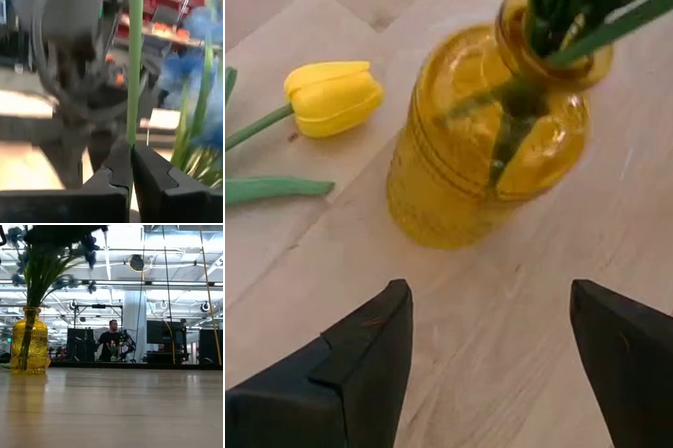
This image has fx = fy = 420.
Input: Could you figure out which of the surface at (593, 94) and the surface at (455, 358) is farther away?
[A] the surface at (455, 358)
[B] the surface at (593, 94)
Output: B
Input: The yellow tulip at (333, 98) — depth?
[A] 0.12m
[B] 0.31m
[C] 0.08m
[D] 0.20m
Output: D
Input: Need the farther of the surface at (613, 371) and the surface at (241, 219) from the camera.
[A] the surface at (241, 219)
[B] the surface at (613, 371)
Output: A
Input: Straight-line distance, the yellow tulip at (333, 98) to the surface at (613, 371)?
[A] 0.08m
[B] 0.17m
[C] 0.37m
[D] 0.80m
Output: B
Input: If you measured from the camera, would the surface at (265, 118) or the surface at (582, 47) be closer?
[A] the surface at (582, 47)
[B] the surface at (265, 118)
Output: A
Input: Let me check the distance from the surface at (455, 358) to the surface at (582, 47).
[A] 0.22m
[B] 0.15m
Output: B
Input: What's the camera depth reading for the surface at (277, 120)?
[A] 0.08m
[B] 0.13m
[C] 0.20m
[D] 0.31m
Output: C
